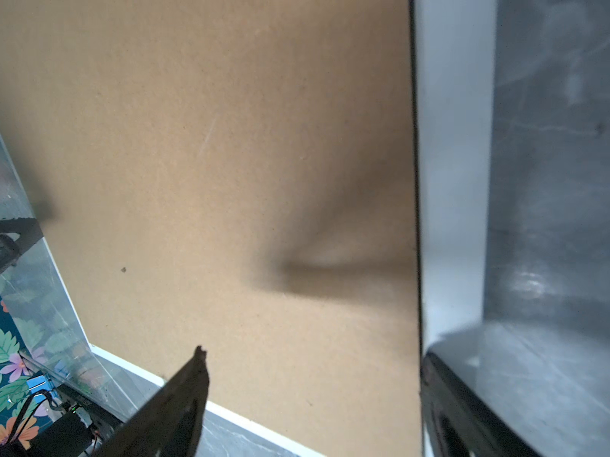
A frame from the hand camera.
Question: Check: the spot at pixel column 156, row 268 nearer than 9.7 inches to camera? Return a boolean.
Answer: True

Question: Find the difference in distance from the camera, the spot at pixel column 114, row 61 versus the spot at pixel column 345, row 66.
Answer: About 1.5 inches.

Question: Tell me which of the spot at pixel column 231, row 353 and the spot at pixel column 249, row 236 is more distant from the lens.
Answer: The spot at pixel column 231, row 353.

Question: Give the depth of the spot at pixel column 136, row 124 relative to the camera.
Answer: About 4.7 inches.

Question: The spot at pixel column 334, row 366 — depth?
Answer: About 4.6 inches.

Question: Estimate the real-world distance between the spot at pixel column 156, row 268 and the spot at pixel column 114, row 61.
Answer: About 4.0 inches.

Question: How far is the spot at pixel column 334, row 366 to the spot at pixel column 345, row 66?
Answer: About 4.4 inches.

